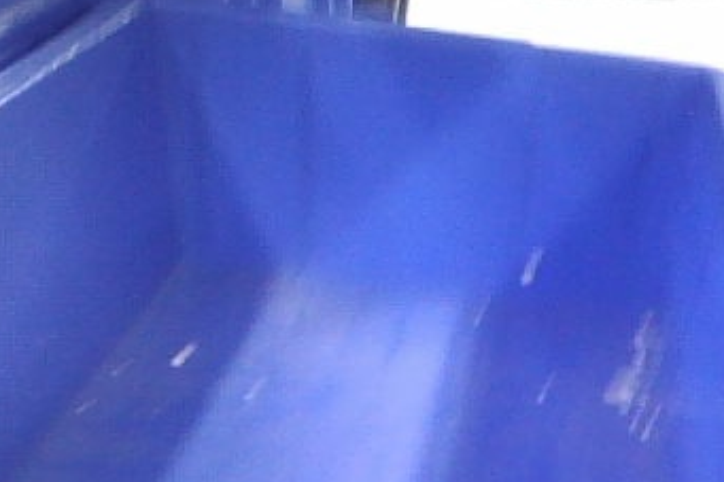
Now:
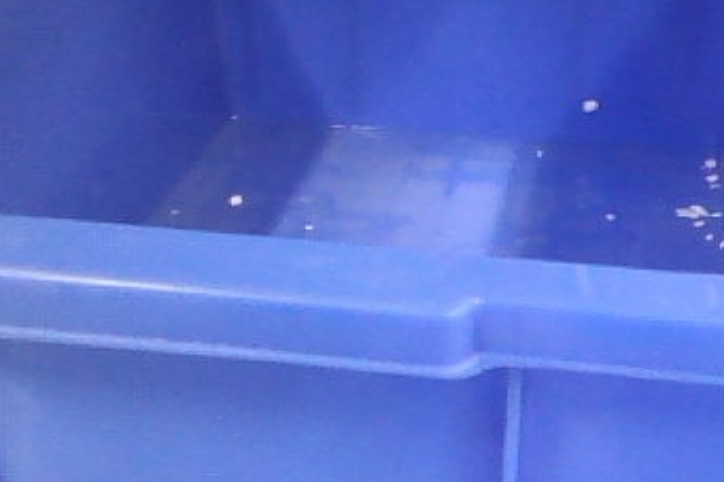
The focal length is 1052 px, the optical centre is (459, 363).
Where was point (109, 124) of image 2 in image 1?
[58, 295]
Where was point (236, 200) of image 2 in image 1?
[178, 361]
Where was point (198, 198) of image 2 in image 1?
[142, 356]
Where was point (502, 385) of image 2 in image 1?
out of view
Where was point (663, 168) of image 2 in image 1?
[596, 339]
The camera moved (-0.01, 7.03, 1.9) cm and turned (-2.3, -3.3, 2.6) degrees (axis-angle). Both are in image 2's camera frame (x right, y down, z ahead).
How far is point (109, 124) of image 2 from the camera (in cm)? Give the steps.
Match in image 1: (58, 295)
Lens distortion: small
Without the rotation = (58, 295) rotated by (2.3, 3.3, -2.6) degrees = (121, 271)
Shift in y = 271 - 124 = 147 px
Pixels from centre = 271 - 363 = -92 px
Depth = (focal length * move down - pixels from centre * move ahead) / shift = (1052 * 7.03 - (-92) * 1.9) / 147 = (7395.56 - (-174.8)) / 147 = 7570.36 / 147 = 51.5 cm
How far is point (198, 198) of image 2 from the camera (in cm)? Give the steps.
Match in image 1: (142, 356)
Lens distortion: small
Without the rotation = (142, 356) rotated by (2.3, 3.3, -2.6) degrees = (206, 327)
Shift in y = 327 - 198 = 129 px
Pixels from centre = 327 - 363 = -36 px
Depth = (focal length * move down - pixels from centre * move ahead) / shift = (1052 * 7.03 - (-36) * 1.9) / 129 = (7395.56 - (-68.4)) / 129 = 7463.96 / 129 = 57.9 cm
